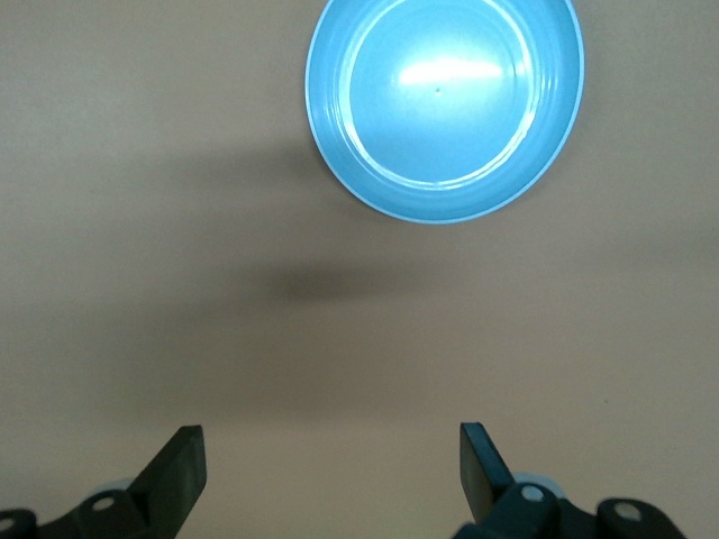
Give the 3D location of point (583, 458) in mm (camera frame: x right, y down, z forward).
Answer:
(224, 190, 436)

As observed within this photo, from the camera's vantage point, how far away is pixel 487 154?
1.112ft

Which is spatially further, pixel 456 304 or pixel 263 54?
pixel 456 304

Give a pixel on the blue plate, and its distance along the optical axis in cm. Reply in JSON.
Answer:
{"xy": [445, 101], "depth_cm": 32.9}

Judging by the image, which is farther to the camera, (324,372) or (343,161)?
(324,372)

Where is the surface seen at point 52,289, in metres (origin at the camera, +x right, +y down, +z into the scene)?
(-0.304, 0.018, 0.423)

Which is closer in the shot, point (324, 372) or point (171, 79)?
point (171, 79)

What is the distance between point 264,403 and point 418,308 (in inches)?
7.50

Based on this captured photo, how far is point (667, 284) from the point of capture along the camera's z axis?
1.205 ft

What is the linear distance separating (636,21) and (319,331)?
34.9 cm

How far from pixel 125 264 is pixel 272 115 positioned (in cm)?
20.1

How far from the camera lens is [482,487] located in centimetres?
12.0

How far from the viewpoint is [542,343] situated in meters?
0.397

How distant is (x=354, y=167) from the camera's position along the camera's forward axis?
13.53 inches

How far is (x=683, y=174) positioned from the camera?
33.6 centimetres

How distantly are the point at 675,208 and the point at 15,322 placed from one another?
62.3 centimetres

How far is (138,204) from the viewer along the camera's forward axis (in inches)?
15.15

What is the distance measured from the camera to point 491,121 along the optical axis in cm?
33.1
